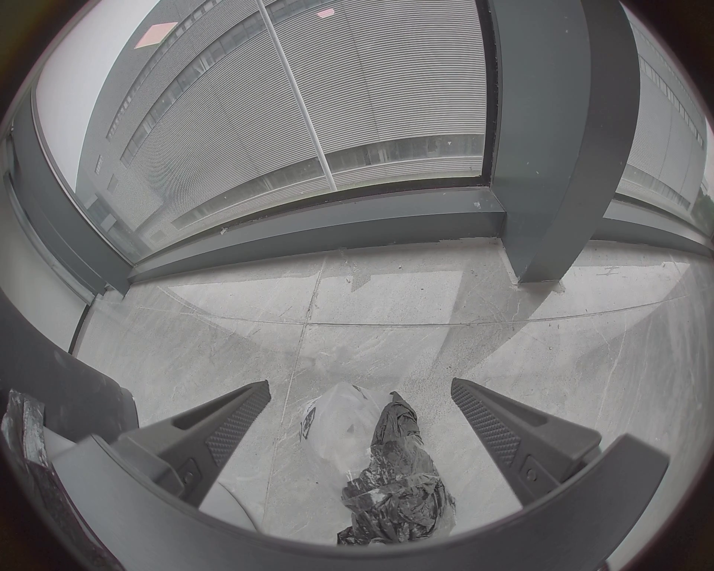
[request] From where the camera sits, does the spot at pixel (469, 333) lie nearer than the spot at pixel (301, 190)?
[reply] Yes.
[request] Along the viewing direction, how far away is the spot at pixel (480, 291), in inches? A rough figure will do.
[reply] About 8 in.
[request] the spot at pixel (508, 252) or the spot at pixel (213, 249) nearer to camera
[reply] The spot at pixel (508, 252).
[request] What distance separates the spot at pixel (181, 363) from the camera, in inches? A rough figure will do.
[reply] About 10 in.
[request] How far is the spot at pixel (345, 218) from where the picture was taken, in inches? A rough figure will do.
[reply] About 10 in.
[request] Straight-line distance, the spot at pixel (345, 218) to the spot at pixel (301, 190), in inches? A rough figure will do.
[reply] About 5 in.
